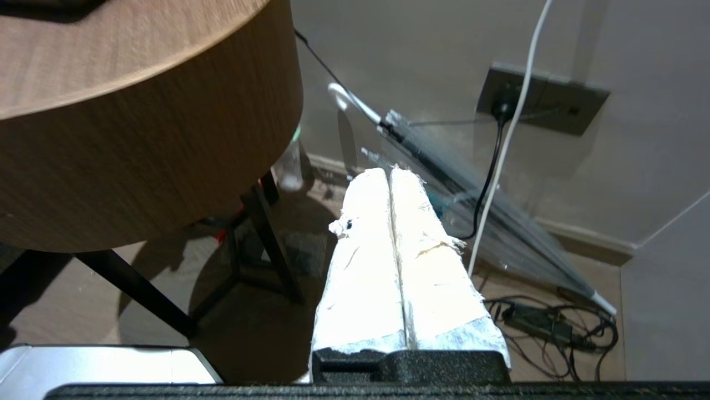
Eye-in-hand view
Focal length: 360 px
nearest to cam (point [641, 135]|point [46, 164]):
Point [46, 164]
point [635, 219] range from camera:
26.9 inches
distance camera to point [553, 124]:
22.8 inches
point [98, 238] distance to camera:
12.4 inches
range to point [47, 326]:
29.1 inches
